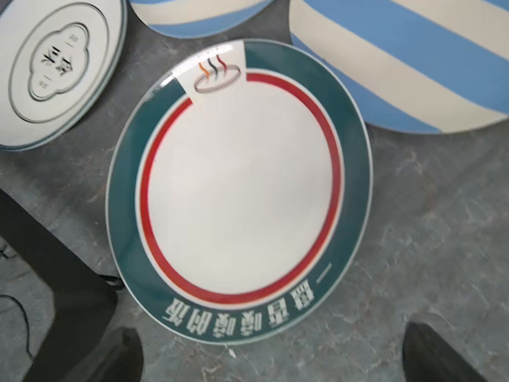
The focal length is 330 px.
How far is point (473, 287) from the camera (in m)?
0.190
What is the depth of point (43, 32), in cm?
36.8
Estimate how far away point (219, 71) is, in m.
0.267
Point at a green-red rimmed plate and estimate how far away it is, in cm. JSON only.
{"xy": [240, 189], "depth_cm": 24.5}
